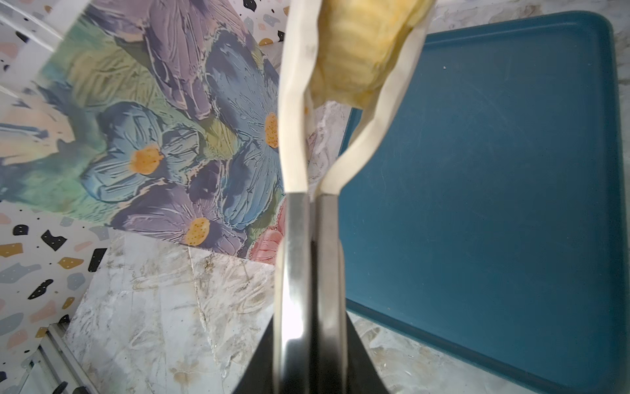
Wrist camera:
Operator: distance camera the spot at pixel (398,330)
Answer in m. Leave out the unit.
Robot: 0.221
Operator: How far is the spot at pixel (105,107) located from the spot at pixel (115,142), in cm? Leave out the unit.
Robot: 1.8
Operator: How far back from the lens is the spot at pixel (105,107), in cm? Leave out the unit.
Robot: 11.9
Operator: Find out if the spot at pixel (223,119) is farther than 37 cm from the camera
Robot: No.
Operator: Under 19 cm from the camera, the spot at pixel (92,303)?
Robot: No.
